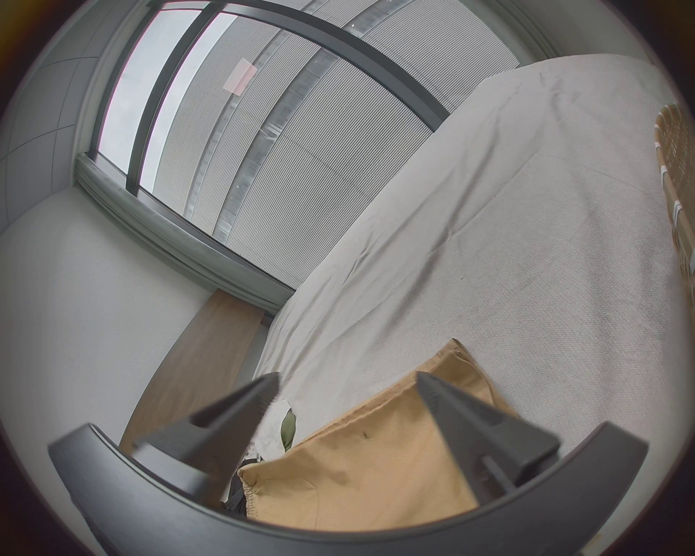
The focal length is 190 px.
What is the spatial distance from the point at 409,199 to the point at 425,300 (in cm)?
35.3

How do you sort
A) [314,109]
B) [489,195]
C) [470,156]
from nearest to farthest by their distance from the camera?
[489,195]
[470,156]
[314,109]

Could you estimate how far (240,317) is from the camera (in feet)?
3.779

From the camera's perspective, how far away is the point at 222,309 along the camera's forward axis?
111.1 centimetres

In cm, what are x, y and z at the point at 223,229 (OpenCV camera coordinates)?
(-81.8, -32.7, 109.6)

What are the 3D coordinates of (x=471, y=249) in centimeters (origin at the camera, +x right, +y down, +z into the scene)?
(17.1, -3.9, 22.5)

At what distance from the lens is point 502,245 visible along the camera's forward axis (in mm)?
184

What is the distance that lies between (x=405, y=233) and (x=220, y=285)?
125.5cm

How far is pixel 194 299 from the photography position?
1087 millimetres

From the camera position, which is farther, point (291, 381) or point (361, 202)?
point (361, 202)

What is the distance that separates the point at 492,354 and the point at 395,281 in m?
0.217

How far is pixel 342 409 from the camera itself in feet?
0.858

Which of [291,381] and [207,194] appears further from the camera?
[207,194]

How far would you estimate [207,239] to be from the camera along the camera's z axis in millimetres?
1098

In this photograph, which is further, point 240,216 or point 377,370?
point 240,216

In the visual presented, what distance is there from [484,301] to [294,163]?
1.063 m

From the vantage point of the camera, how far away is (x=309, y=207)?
1024 mm

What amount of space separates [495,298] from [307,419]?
1.269 feet

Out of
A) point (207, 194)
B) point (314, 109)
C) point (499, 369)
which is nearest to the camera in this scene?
point (499, 369)

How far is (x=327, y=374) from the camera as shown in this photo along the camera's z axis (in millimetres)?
360

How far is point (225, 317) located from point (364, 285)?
1.082 meters

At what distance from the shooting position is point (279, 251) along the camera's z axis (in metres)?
1.169

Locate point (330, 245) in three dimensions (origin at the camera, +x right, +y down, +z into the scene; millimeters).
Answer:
(-99, -198, 1129)
